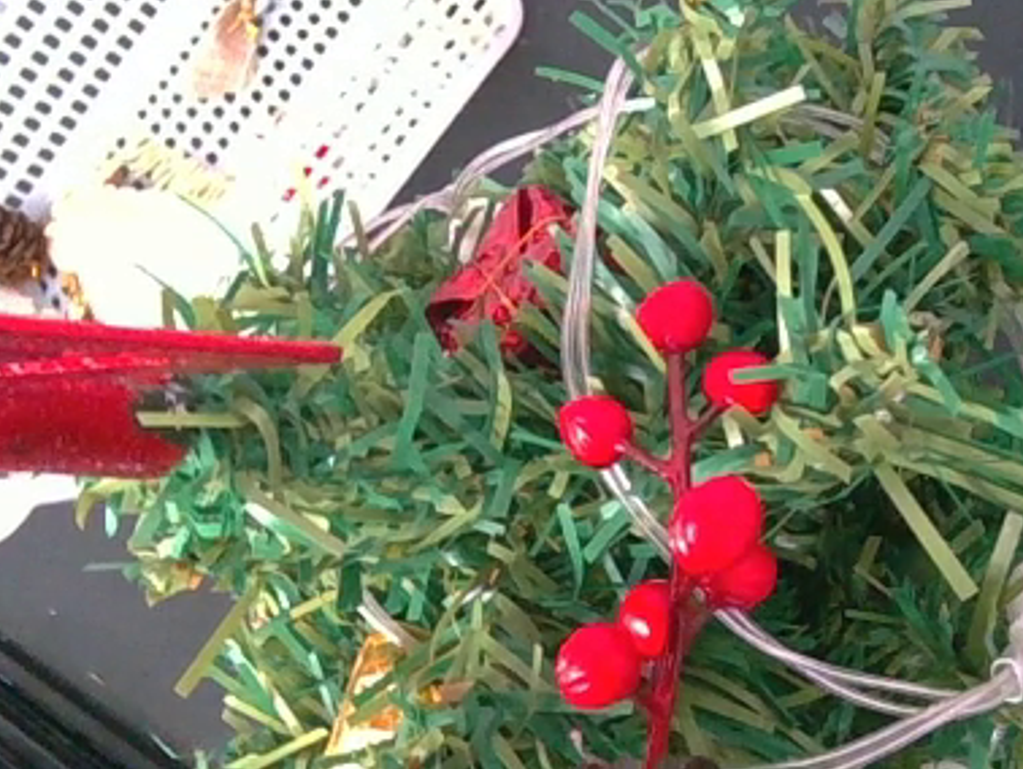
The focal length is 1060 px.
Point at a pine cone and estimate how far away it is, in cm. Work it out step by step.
Pixel: (4, 242)
Edges: (4, 207), (4, 285)
Size in the image = 285 - 207 = 78 px
Real size ≈ 4.0 cm
Depth = focal length · real size / size in the image = 1060 · 4.0 / 78 = 54.4 cm
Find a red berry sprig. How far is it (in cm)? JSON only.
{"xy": [723, 567], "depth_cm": 11.5}
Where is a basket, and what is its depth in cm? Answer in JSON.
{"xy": [4, 31], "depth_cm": 51.5}
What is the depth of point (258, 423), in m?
0.108
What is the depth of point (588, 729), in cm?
12.8
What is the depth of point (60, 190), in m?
0.555
